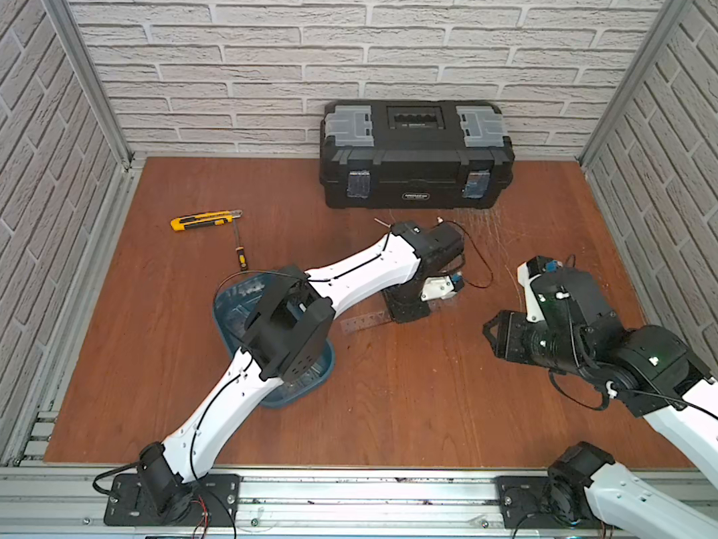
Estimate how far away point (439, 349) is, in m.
0.921
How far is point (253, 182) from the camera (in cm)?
118.1
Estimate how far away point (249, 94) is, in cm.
112.6
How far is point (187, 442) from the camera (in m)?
0.644
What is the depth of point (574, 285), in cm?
53.2
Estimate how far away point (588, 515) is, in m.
0.651
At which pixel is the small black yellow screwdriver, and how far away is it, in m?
(243, 260), 1.022 m
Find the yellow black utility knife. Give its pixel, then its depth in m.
(209, 217), 1.111 m
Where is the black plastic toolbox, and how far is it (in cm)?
(409, 153), 99.5 cm
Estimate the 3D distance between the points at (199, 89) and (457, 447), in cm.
90.2
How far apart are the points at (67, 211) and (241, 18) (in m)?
0.539
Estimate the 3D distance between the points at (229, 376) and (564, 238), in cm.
81.2
